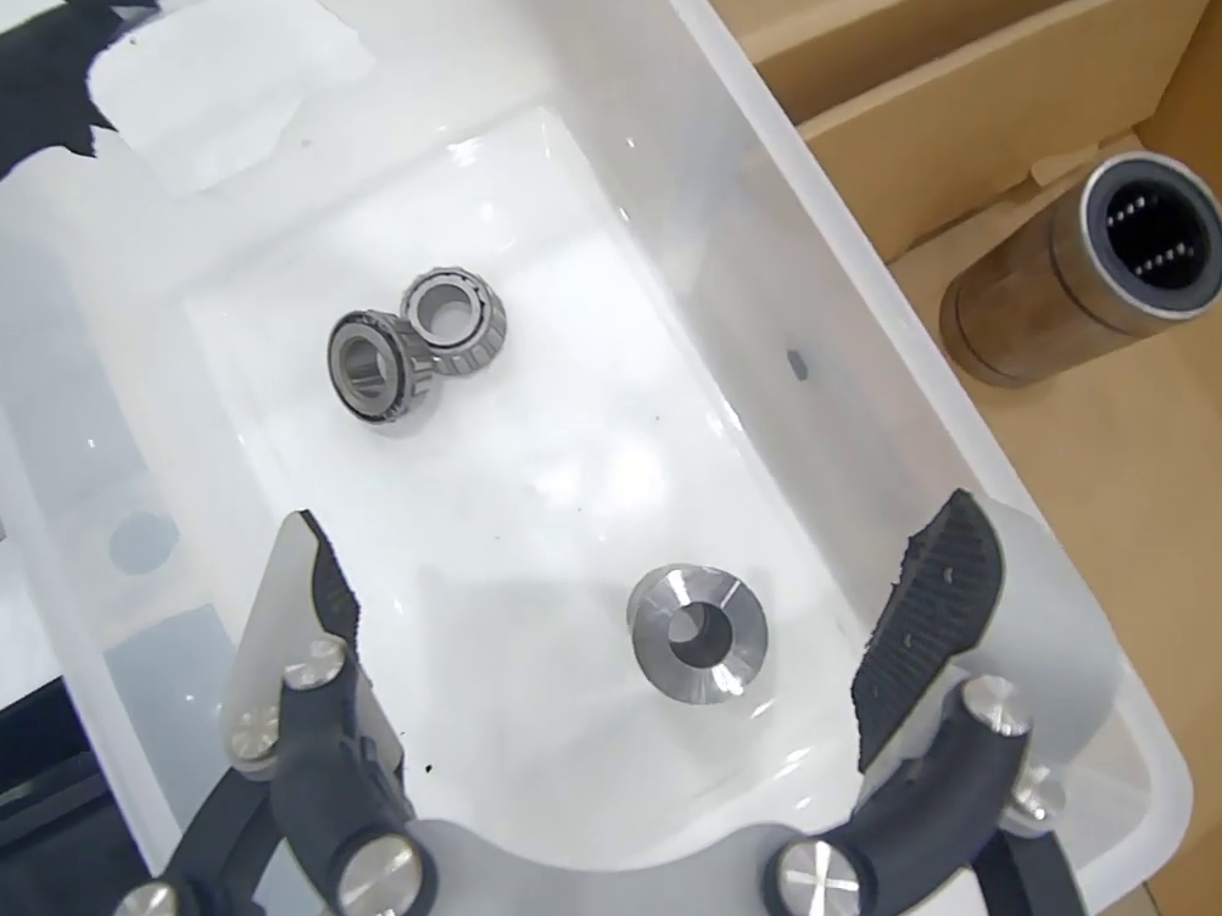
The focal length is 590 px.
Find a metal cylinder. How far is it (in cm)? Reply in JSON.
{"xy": [1103, 251], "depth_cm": 15.0}
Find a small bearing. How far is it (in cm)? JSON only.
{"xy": [453, 308], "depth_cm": 21.0}
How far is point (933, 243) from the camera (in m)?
0.22
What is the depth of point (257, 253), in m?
0.22
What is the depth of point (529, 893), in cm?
5.7
